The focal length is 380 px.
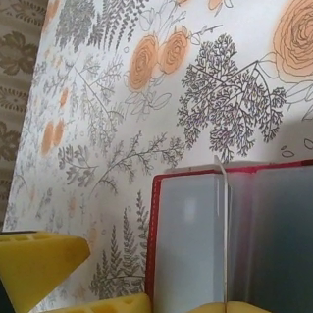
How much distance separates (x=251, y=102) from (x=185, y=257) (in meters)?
0.08

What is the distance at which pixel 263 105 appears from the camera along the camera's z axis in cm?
15.9

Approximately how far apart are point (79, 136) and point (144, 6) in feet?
0.43

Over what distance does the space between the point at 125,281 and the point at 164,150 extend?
0.08 meters

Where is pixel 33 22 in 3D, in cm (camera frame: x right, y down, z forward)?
(-19.1, -21.2, 65.9)

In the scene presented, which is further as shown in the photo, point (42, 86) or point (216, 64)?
point (42, 86)

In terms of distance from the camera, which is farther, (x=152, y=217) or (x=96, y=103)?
(x=96, y=103)

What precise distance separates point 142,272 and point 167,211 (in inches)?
1.92

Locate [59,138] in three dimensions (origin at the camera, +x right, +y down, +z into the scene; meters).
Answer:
(-0.097, -0.017, 0.413)

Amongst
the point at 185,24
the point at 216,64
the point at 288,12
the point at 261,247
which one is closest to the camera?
the point at 261,247

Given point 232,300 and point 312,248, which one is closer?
point 312,248

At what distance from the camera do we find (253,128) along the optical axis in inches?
6.38

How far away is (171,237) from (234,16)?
0.11m

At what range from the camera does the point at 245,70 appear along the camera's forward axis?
17.5 cm

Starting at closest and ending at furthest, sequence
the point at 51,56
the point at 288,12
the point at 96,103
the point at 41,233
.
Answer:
the point at 288,12
the point at 41,233
the point at 96,103
the point at 51,56

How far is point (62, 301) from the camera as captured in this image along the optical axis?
32.1 centimetres

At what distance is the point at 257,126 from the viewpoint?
0.16 metres

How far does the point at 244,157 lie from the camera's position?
164 mm

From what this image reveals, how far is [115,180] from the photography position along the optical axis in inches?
10.86

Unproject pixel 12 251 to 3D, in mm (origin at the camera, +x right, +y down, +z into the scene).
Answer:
(-89, 60, 255)

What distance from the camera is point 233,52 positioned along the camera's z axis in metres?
0.18

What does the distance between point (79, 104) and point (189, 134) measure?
0.20 m

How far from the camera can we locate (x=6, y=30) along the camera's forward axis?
64.0 cm
